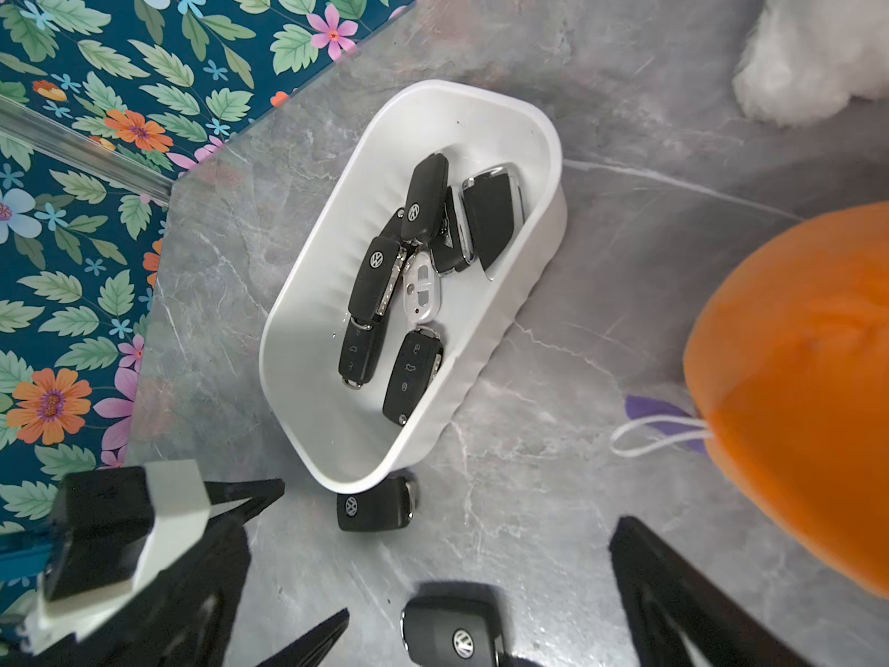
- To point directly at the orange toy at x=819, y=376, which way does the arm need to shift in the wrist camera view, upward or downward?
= up
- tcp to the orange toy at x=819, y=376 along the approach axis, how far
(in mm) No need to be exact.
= 23
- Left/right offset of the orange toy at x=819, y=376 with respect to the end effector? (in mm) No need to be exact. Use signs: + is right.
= +108
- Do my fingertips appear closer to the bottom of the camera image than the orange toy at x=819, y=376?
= yes
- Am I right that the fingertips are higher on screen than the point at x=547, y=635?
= yes
